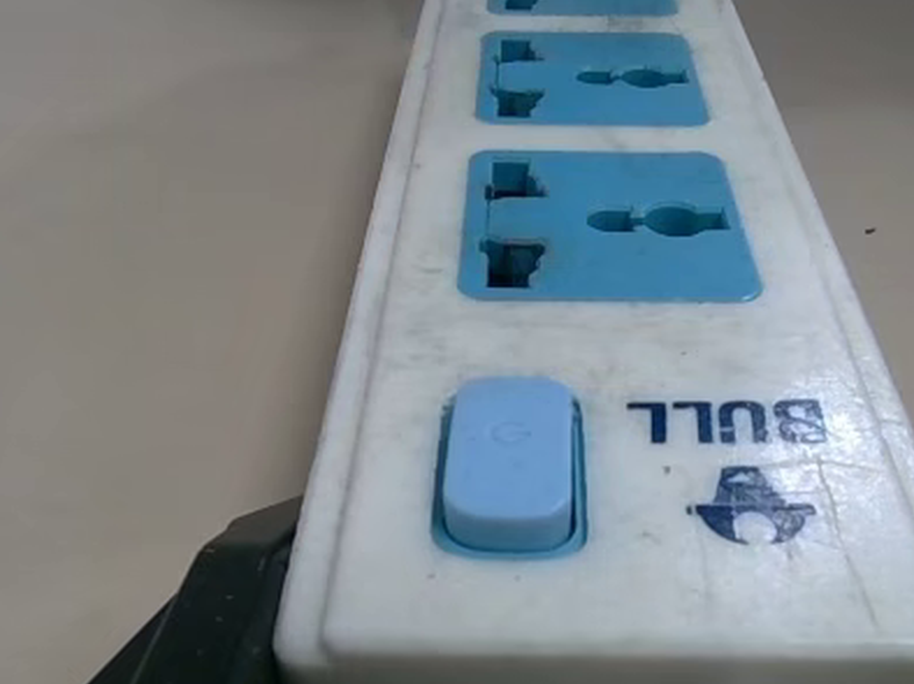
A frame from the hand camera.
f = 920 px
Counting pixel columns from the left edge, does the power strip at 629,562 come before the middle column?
no
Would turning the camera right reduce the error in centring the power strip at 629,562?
yes
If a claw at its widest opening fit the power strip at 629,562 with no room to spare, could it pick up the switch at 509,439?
yes
